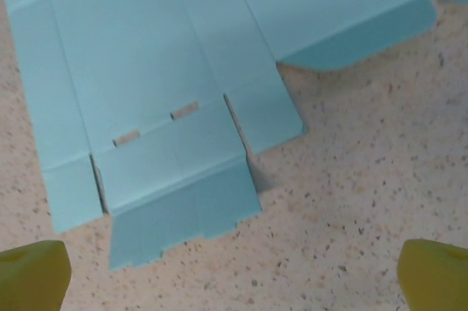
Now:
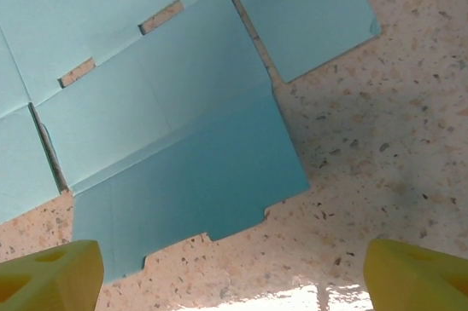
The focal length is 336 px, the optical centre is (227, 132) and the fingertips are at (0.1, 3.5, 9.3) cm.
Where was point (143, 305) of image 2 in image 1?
[150, 296]
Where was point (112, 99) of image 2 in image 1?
[147, 156]
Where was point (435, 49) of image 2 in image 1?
[334, 143]
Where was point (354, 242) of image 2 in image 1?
[289, 252]
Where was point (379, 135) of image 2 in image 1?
[304, 188]
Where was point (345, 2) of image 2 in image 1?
[289, 114]
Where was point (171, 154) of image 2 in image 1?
[182, 192]
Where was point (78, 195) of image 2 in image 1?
[116, 216]
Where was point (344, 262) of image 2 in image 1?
[283, 265]
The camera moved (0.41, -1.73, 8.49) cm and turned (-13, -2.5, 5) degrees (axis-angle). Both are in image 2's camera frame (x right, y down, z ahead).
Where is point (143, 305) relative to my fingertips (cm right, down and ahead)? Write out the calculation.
In image 1: (150, 296)
Lens distortion: small
Without the rotation = (150, 296) rotated by (13, 2.5, -5) degrees = (181, 214)
Shift in y = 214 - 305 = -91 px
Pixels from centre = 214 - 132 = 82 px
Depth = (focal length * move down - pixels from centre * move ahead) / shift = (336 * (-1.73) - 82 * 8.49) / (-91) = (-581.28 - 696.18) / (-91) = -1277.46 / (-91) = 14.0 cm
Right of the camera = (x - centre x) * depth / focal length = (143 - 227) * 14.0 / 336 = -3.5 cm
Down from the camera = (y - centre y) * depth / focal length = (305 - 132) * 14.0 / 336 = 7.2 cm
From the fingertips = (right, down, depth) - fingertips = (-3.5, 7.2, 14.0) - (0.1, 3.5, 9.3) = (-3.6, 3.7, 4.7) cm
Between the fingers? no
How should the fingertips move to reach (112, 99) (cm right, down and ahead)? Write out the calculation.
In image 1: (147, 156)
Lens distortion: small
Without the rotation = (147, 156) rotated by (13, 2.5, -5) degrees = (161, 86)
Shift in x = 161 - 112 = 49 px
Pixels from centre = 161 - 227 = -66 px
Depth = (focal length * move right - pixels from centre * move ahead) / shift = (336 * 0.41 - (-66) * 8.49) / 49 = (137.76 - (-560.34)) / 49 = 698.1 / 49 = 14.2 cm
Right of the camera = (x - centre x) * depth / focal length = (112 - 227) * 14.2 / 336 = -4.9 cm
Down from the camera = (y - centre y) * depth / focal length = (99 - 132) * 14.2 / 336 = -1.4 cm
From the fingertips = (right, down, depth) - fingertips = (-4.9, -1.4, 14.2) - (0.1, 3.5, 9.3) = (-5.0, -4.9, 4.9) cm
Between the fingers? no
